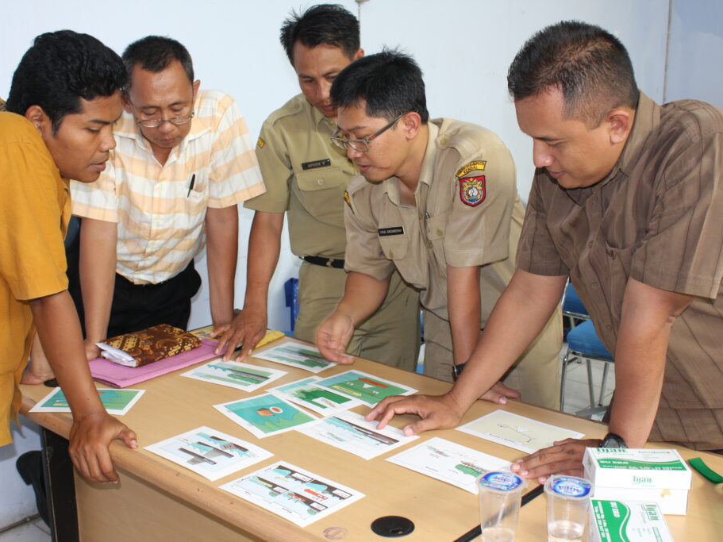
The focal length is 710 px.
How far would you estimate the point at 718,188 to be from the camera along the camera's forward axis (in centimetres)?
121

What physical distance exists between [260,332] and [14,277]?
92 cm

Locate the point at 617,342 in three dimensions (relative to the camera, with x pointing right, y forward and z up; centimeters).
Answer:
(50, 138, -14)

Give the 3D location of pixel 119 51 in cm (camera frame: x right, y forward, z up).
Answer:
(-99, 290, 90)

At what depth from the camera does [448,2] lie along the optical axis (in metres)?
4.48

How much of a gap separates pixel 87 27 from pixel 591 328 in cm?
262

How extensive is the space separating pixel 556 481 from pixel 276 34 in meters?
2.86

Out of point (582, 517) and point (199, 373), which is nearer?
point (582, 517)

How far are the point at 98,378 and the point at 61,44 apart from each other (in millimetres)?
887

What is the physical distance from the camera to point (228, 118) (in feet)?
7.97

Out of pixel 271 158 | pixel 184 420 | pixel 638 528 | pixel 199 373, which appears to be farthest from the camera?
pixel 271 158

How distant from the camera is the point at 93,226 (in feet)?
7.09

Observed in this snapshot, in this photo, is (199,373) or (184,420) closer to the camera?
(184,420)

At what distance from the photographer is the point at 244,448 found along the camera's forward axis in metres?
1.51

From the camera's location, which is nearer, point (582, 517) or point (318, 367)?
point (582, 517)

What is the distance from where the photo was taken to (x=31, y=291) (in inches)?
57.0

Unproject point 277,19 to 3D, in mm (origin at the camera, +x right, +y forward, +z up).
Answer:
(-413, 3478, 1235)

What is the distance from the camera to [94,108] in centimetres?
157

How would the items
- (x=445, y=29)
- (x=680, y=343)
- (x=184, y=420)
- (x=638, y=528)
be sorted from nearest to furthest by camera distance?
(x=638, y=528)
(x=680, y=343)
(x=184, y=420)
(x=445, y=29)

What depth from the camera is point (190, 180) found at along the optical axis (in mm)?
2359

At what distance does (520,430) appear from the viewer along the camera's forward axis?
5.27 feet

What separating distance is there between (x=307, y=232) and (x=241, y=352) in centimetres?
71

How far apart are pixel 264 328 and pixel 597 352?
1.80m
